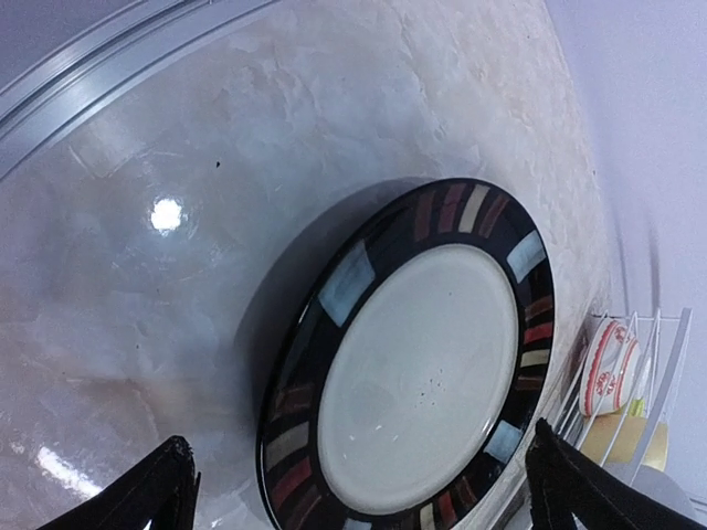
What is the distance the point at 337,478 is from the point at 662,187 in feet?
1.367

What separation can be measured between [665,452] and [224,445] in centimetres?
43.0

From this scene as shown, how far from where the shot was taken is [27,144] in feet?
0.292

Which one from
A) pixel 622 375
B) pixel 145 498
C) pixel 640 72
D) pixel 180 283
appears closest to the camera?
pixel 145 498

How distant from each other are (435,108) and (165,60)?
13.6 centimetres

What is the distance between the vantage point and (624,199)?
0.371 metres

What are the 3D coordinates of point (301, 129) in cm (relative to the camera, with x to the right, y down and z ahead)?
(-2.1, -5.4, 14.9)

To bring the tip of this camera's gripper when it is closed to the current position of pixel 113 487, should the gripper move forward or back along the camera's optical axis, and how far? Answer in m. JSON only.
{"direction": "back", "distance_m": 0.031}

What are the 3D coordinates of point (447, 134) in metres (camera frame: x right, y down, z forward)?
(0.051, -0.071, 0.200)

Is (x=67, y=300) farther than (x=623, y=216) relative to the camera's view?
No

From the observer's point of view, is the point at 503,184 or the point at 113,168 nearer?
the point at 113,168

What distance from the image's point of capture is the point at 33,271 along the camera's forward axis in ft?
0.315

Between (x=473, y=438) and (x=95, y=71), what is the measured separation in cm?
28.4

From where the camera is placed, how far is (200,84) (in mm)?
122

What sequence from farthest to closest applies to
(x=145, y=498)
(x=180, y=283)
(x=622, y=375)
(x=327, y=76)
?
(x=622, y=375), (x=327, y=76), (x=180, y=283), (x=145, y=498)

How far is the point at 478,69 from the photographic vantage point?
21.1cm

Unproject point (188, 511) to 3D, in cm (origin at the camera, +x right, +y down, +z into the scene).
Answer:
(-4.5, 6.6, 8.4)

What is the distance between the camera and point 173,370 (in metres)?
0.130

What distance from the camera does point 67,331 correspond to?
105 millimetres

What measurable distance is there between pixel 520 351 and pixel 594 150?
0.265m

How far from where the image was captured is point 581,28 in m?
0.282

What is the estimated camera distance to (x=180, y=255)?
0.127 m

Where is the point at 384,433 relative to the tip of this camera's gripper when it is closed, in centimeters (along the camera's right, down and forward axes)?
(1.4, 3.4, 9.1)

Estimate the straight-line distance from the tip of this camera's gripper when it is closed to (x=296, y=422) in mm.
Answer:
51

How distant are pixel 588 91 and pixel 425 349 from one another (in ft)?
1.068

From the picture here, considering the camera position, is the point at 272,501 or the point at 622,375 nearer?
the point at 272,501

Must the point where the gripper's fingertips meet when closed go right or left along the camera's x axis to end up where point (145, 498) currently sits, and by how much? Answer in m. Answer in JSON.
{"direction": "left", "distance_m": 0.047}
